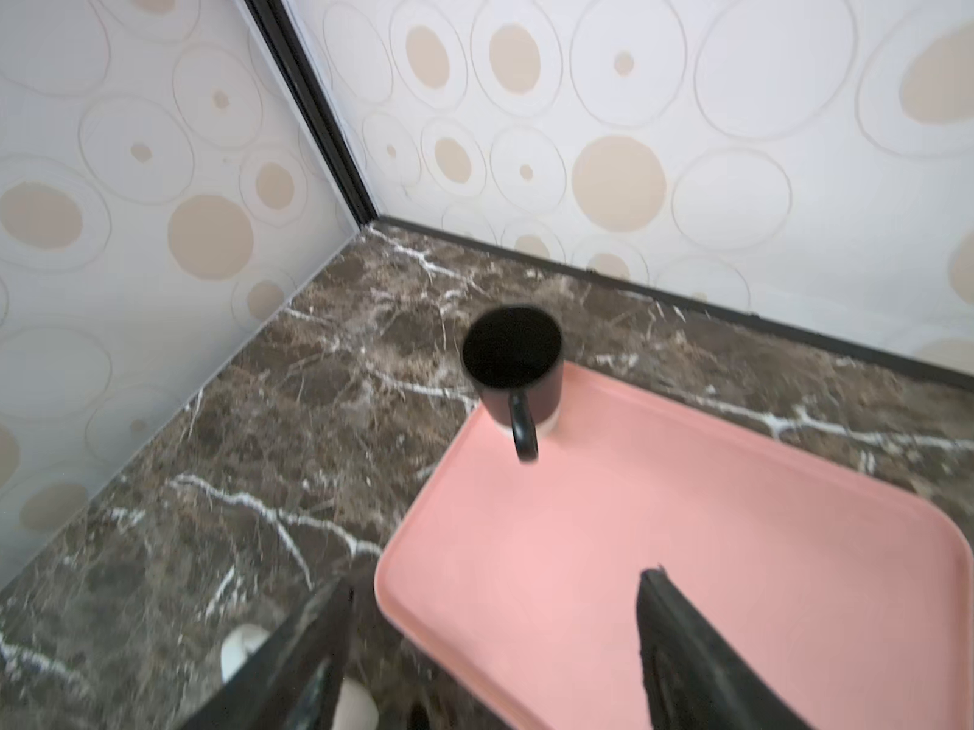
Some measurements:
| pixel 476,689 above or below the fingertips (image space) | below |
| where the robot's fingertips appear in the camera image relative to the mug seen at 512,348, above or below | below |
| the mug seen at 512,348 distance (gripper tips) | 30 centimetres |
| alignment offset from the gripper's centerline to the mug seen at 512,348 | 2 centimetres right, 7 centimetres down |
